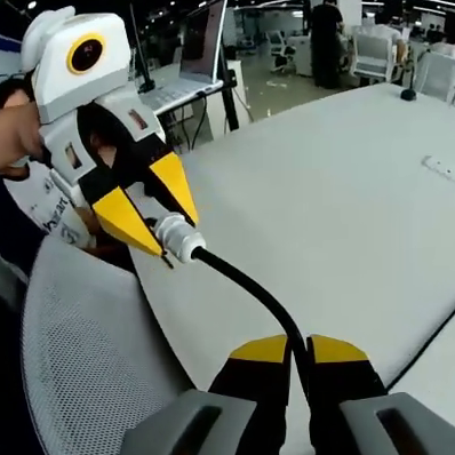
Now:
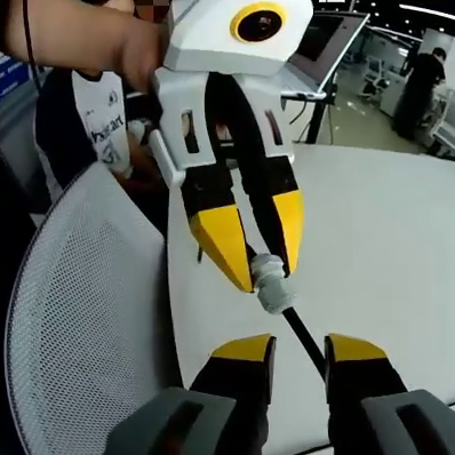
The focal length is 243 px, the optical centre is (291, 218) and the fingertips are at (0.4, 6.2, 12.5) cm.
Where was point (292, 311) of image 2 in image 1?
[203, 251]
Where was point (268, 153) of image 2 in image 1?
[136, 139]
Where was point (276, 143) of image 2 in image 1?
[142, 129]
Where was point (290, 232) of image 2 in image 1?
[179, 189]
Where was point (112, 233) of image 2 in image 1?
[87, 290]
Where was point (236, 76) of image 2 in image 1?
[96, 100]
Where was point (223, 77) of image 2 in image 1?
[88, 106]
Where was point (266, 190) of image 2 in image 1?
[145, 166]
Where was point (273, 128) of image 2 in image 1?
[139, 120]
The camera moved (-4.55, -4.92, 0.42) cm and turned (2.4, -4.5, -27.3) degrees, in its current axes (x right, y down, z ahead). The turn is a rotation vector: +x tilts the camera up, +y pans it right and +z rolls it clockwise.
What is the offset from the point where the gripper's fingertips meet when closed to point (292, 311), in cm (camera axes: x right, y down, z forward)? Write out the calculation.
Match in image 1: (203, 251)
Lens distortion: small
Without the rotation = (203, 251) rotated by (-2.4, 4.5, 27.3) degrees = (216, 221)
Disparity in y = 221 - 311 = -90 px
Pixels from centre = 221 - 218 = 3 px
Depth = (focal length * move down - pixels from centre * move ahead) / disparity = (243 * (-4.92) - 3 * 0.42) / (-90) = (-1195.56 - 1.26) / (-90) = -1196.82 / (-90) = 13.3 cm
Right of the camera: about 0.1 cm
Down from the camera: about 5.3 cm
Offset = (right, down, depth) - fingertips = (0.1, 5.3, 13.3) - (0.4, 6.2, 12.5) = (-0.3, -0.9, 0.8) cm
If I closed now, would that point be between the fingertips? maybe
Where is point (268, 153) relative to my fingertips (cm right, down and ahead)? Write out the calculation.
Match in image 1: (136, 139)
Lens distortion: too large to triangulate
Depth by eye: about 13.8 cm
Right of the camera = (x - centre x) * depth / focal length = (268 - 291) * 13.8 / 243 = -1.3 cm
Down from the camera = (y - centre y) * depth / focal length = (153 - 218) * 13.8 / 243 = -3.7 cm
Offset = (right, down, depth) - fingertips = (-1.3, -3.7, 13.8) - (0.4, 6.2, 12.5) = (-1.7, -9.9, 1.3) cm
If I closed now, would that point be between the fingertips? no
